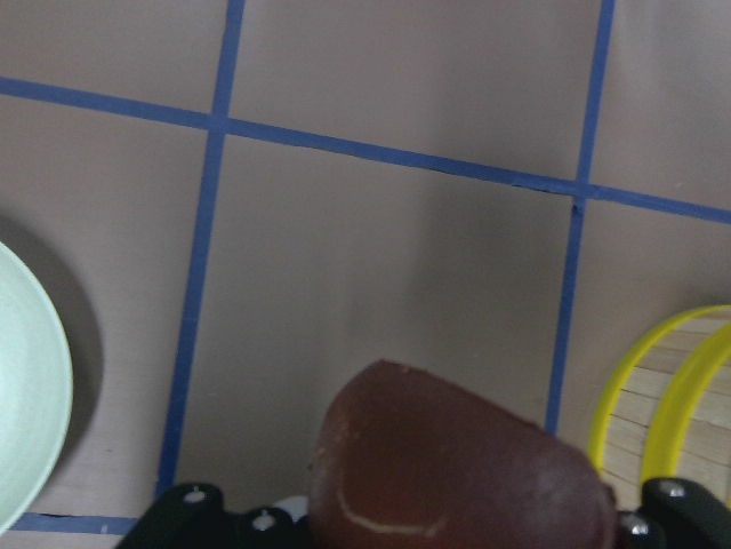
**By how much does the camera's distance to the spot at (589, 68) exceed its distance to the dark reddish-brown bun at (457, 469)? I need it in millimetres. Answer in a sentence.**
Depth difference is 250 millimeters.

**The spot at (35, 379) or the spot at (664, 501): which one is nearer the camera? Answer in a sentence.**
The closer one is the spot at (664, 501).

**Checking: how far is the dark reddish-brown bun at (457, 469) from the spot at (96, 135)? I need it in millimetres. Tell me briefly.**
Straight line: 287 millimeters.

**depth of the spot at (88, 325)
I need it in millimetres. Answer in a sentence.**
I'd say 304 millimeters.

**how far the spot at (388, 112) from the spot at (88, 325)
I need it in millimetres. Answer in a sentence.**
It comes to 223 millimeters.

